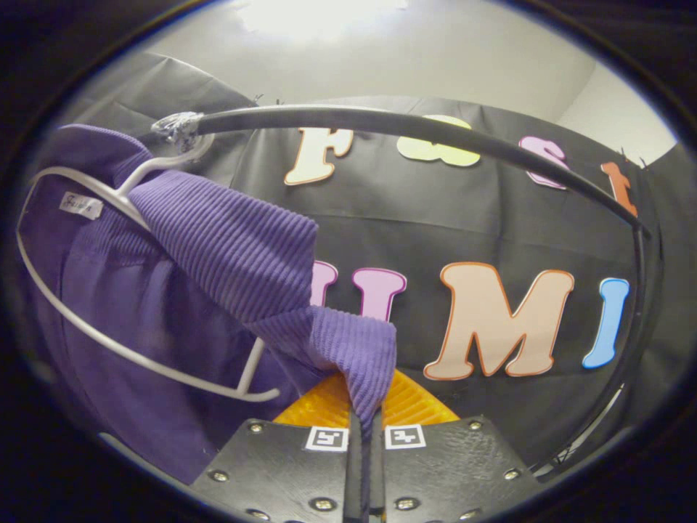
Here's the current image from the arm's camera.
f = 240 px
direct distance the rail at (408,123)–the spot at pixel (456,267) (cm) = 37.6
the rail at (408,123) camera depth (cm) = 10.0
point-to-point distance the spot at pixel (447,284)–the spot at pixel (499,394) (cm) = 34.2
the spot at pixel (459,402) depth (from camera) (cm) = 39.0
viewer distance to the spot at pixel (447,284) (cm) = 42.1
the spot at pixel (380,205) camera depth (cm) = 53.7
